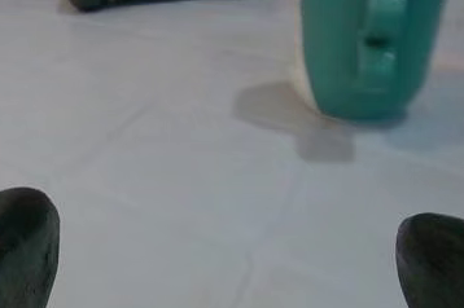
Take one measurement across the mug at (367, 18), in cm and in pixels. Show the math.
Physical size ≈ 7.3 cm
Edges: (299, 1), (435, 36)
Apparent size = √((435 − 299)² + (36 − 1)²) = 140 px
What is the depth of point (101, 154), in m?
0.284
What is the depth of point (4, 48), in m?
0.437
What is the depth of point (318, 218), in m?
0.235
